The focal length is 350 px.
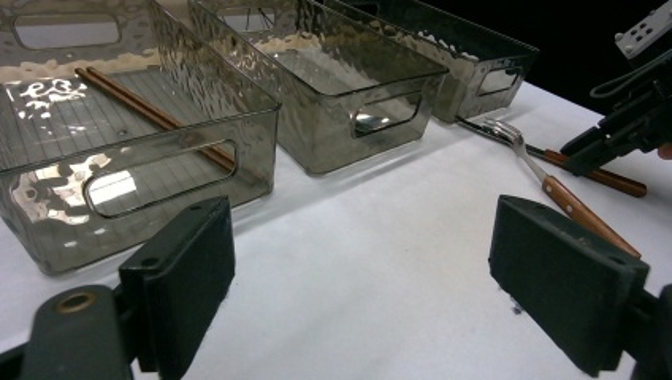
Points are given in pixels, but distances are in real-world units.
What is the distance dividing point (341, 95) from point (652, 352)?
221 mm

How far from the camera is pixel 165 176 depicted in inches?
10.45

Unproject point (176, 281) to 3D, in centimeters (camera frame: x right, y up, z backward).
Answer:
(-3.1, -1.8, -6.8)

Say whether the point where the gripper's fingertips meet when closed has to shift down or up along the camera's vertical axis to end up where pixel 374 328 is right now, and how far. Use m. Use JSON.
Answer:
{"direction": "down", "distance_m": 0.073}

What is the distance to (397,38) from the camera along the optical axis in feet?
1.34

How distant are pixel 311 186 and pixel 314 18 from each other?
0.945ft

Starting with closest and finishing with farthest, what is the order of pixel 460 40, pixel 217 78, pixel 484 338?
pixel 484 338 → pixel 217 78 → pixel 460 40

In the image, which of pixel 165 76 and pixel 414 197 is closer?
pixel 414 197

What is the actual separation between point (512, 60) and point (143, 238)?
1.351 feet

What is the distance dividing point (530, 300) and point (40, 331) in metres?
0.10

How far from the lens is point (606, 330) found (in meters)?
0.06

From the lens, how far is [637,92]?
330 mm

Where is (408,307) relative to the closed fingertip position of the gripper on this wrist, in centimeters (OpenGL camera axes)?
(3.5, -6.6, -9.9)

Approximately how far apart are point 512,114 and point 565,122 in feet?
0.24

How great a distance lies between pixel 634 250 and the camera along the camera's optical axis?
272mm

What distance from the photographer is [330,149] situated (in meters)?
0.28

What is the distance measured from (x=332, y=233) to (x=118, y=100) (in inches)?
10.02

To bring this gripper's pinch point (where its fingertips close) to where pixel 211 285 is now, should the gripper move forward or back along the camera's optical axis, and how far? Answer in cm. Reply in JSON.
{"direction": "back", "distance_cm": 2.9}

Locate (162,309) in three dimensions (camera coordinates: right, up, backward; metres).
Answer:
(-0.033, -0.022, -0.064)

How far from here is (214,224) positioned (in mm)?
87

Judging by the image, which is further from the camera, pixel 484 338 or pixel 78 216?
pixel 484 338

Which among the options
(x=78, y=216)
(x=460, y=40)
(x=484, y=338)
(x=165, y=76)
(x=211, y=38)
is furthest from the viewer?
(x=460, y=40)

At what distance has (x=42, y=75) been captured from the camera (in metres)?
0.34

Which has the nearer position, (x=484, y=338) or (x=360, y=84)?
(x=484, y=338)

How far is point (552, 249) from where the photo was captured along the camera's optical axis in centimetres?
7.4

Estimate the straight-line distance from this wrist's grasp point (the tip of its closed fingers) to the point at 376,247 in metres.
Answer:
0.14

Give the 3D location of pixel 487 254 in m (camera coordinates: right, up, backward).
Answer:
(0.114, -0.048, -0.257)
